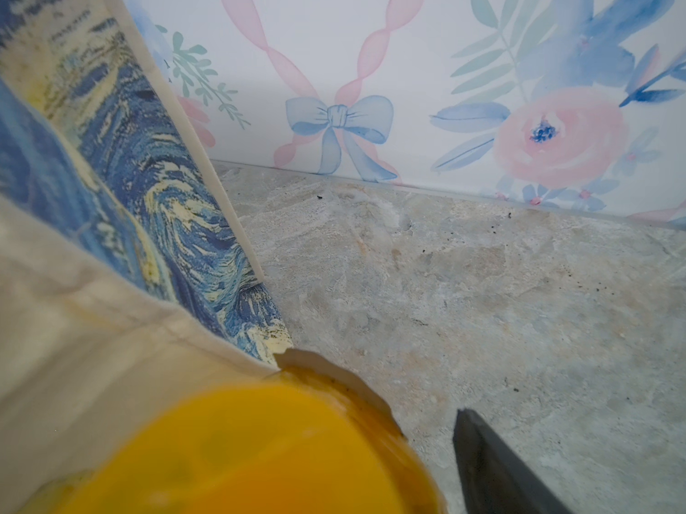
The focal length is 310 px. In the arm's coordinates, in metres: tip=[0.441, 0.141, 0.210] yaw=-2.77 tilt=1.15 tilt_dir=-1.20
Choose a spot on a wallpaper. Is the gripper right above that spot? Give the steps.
Wallpaper: pixel (588, 95)
Going straight down, the gripper lands at: (349, 482)
Offset right in the image ≈ 0.256 m
Offset up in the image ≈ 0.312 m
Image right, in the arm's axes = (cos(yaw), sin(yaw)) = (cos(-2.77), sin(-2.77)) = (-0.932, -0.363)
Image up, in the arm's axes = (-sin(yaw), cos(yaw)) = (0.363, -0.932)
Move = offset right × image right + offset up × image up = 0.256 × (-0.932, -0.363) + 0.312 × (0.363, -0.932) = (-0.125, -0.384) m
Target = tip + move = (0.441, 0.141) + (-0.125, -0.384) = (0.316, -0.243) m
Distance to move = √((-0.125)² + (-0.384)²) = 0.404 m
Lined up (within 0.02 m)? 0.404 ≥ 0.02, so no
